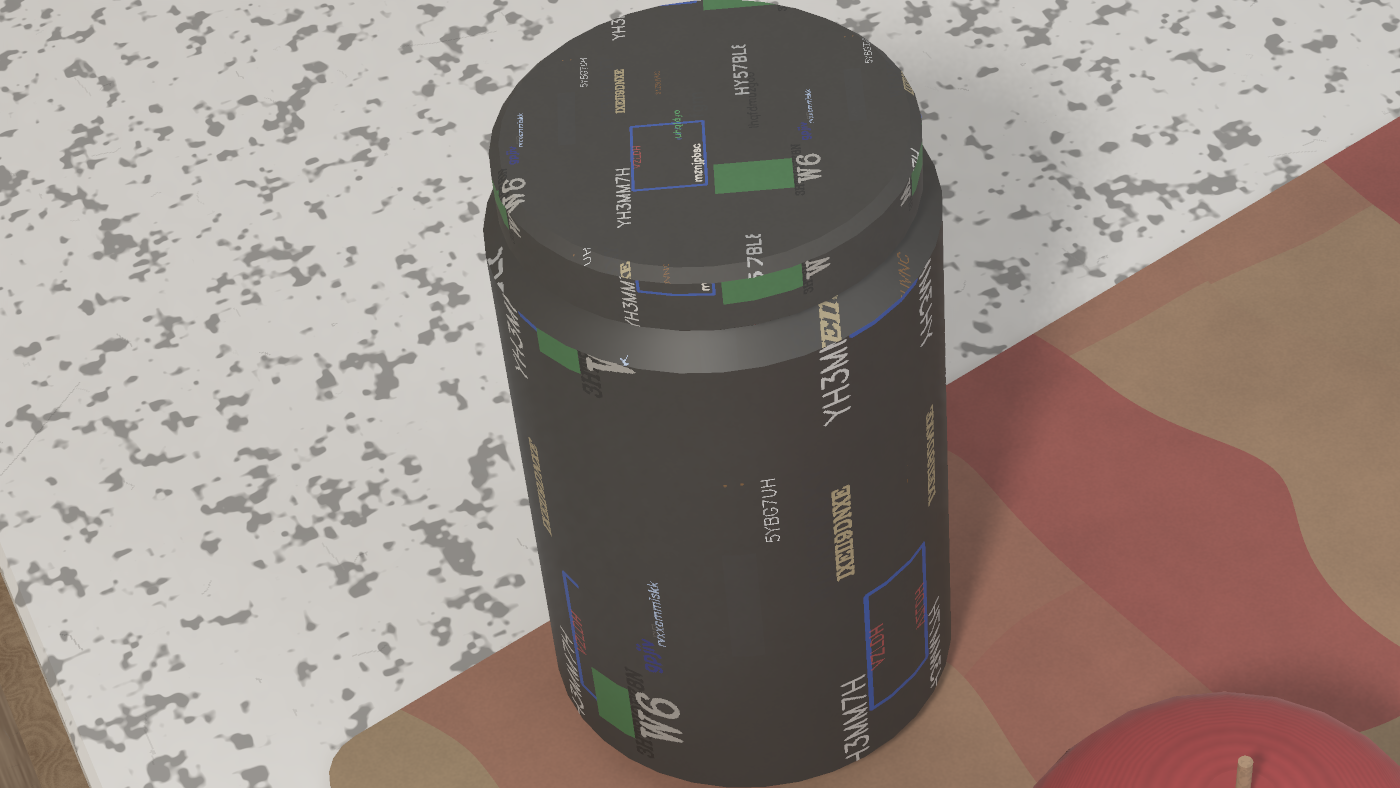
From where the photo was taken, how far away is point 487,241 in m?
0.517

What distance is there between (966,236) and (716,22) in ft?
0.600

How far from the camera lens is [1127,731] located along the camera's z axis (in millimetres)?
497

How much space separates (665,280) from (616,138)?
0.037m

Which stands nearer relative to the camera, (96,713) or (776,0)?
(96,713)

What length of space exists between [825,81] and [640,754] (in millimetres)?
150

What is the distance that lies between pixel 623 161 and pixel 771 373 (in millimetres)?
46

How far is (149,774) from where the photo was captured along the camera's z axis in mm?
597

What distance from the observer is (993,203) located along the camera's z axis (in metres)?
0.703

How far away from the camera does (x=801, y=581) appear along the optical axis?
53.2cm

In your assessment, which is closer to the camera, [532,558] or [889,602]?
[889,602]

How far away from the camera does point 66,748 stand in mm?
1582

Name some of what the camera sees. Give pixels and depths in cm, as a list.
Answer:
- jar (729, 384): 49.2 cm

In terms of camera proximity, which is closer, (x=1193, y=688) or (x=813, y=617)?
(x=813, y=617)

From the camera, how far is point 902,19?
0.757 m

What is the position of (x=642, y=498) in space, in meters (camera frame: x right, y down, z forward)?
(-0.010, 0.019, 0.517)

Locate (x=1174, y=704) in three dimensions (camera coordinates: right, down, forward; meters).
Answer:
(0.084, 0.055, 0.502)

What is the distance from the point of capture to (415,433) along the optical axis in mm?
662
